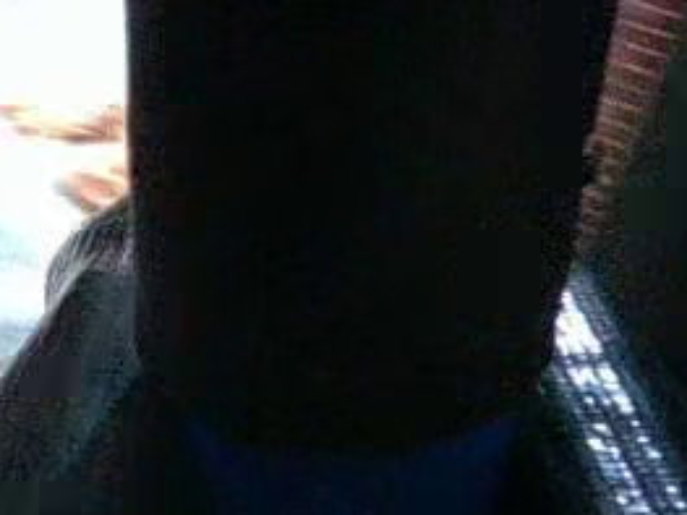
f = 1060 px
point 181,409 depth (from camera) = 6.4 cm
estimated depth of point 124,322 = 6.6 cm
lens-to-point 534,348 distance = 6.4 cm
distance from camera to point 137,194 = 6.1 cm
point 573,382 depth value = 6.7 cm
